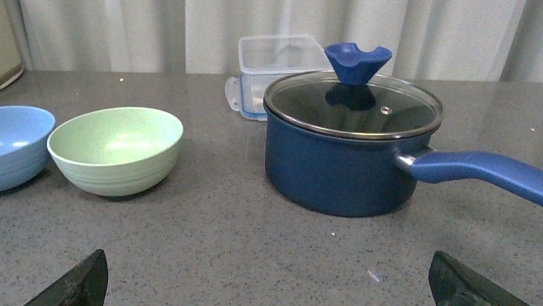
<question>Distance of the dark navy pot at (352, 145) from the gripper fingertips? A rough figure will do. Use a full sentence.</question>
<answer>The dark navy pot at (352, 145) lies roughly 0.24 metres from the fingertips.</answer>
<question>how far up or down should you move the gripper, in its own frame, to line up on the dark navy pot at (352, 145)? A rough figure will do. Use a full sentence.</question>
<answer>The TCP, moving up or down in gripper coordinates to center on the dark navy pot at (352, 145), needs to go 0.07 metres down.</answer>
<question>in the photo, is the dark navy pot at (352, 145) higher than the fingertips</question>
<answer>Yes.</answer>
